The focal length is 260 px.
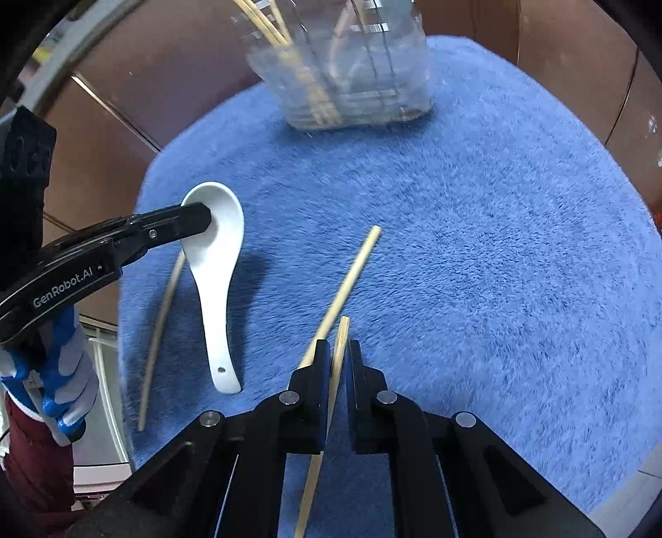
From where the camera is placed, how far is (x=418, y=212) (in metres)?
0.154

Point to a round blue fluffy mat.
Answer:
[497,248]

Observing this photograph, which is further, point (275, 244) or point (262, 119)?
point (262, 119)

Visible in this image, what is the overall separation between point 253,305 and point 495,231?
0.542ft

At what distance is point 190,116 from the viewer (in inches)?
11.70

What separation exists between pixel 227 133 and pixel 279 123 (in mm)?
83

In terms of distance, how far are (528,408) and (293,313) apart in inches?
6.07

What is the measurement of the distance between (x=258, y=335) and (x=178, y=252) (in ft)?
0.423

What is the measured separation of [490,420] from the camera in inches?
4.10

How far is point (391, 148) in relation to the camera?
0.177 m

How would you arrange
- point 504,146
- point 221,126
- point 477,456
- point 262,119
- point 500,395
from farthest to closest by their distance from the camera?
point 221,126
point 262,119
point 504,146
point 500,395
point 477,456

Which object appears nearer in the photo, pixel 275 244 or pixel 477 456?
pixel 477 456

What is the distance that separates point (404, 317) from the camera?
0.137 m

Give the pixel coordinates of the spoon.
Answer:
(219, 298)

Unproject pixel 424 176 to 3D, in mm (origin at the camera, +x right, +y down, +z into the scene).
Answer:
(61, -74, 161)

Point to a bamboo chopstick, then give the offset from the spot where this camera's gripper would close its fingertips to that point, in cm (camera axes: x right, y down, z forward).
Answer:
[340, 331], offset (0.1, -1.1, 0.2)

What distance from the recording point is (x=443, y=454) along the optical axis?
6.3 cm

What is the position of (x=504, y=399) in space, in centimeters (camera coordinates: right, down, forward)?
(9.1, 6.4, 10.5)

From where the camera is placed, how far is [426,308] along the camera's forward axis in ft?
0.442

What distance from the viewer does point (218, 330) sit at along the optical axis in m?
0.137
